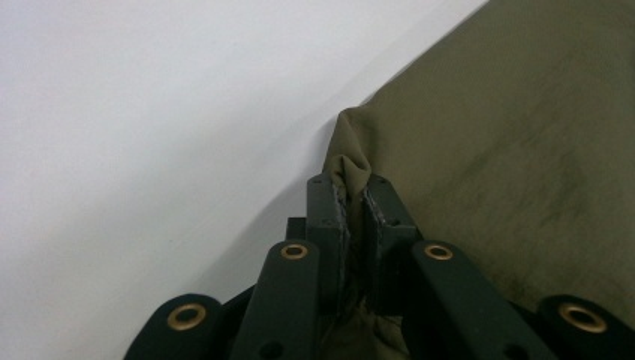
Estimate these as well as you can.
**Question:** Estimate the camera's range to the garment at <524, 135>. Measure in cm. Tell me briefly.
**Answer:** 12.6 cm, roughly.

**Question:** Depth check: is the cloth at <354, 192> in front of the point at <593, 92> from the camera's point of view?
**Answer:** yes

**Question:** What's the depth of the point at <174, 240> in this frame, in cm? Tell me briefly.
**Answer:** Its depth is about 10.9 cm.

